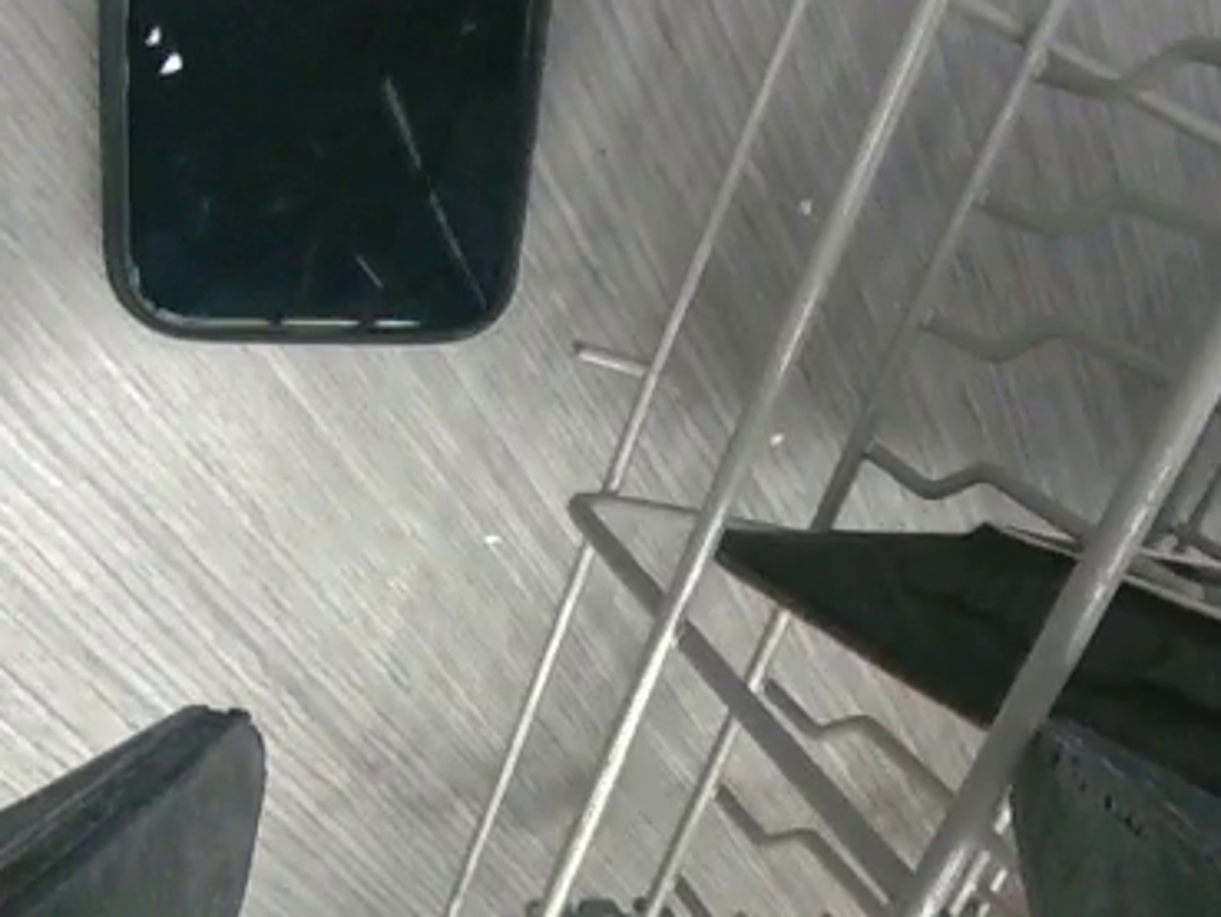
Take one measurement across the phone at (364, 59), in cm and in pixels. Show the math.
Actual size ≈ 7.5 cm
Endpoints: (100, 59), (541, 59)
Apparent size = 541 − 100 = 441 px
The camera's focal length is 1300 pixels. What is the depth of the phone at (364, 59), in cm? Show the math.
Depth = focal length × actual size ÷ apparent size = 1300 × 7.5 ÷ 441 = 22.1 cm
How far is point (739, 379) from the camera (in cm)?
30.0
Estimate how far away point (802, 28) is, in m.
0.265
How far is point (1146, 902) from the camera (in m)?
0.108
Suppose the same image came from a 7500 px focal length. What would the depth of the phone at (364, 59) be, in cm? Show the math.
Depth = focal length × actual size ÷ apparent size = 7500 × 7.5 ÷ 441 = 127.6 cm
